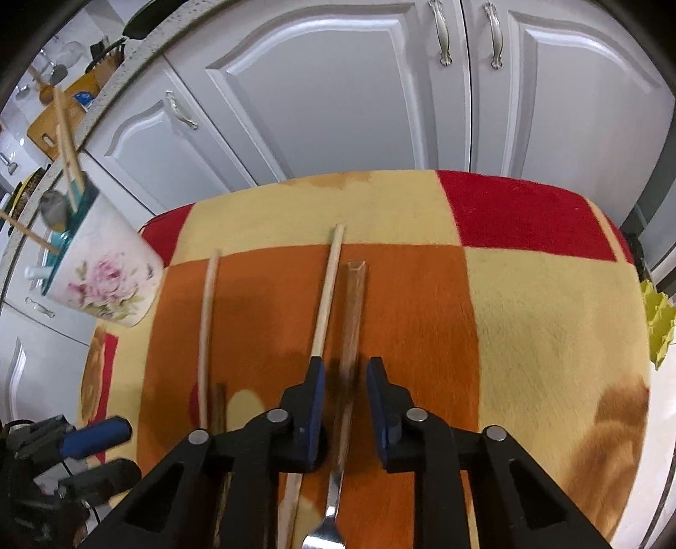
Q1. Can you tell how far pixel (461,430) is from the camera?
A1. 7.0 centimeters

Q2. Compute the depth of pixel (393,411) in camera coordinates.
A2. 8.0 centimeters

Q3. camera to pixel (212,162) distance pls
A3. 46.8 centimeters

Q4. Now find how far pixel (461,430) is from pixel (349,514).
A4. 8.3 centimeters

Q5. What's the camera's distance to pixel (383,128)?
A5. 35.8 centimeters

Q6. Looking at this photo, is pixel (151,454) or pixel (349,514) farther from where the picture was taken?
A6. pixel (151,454)

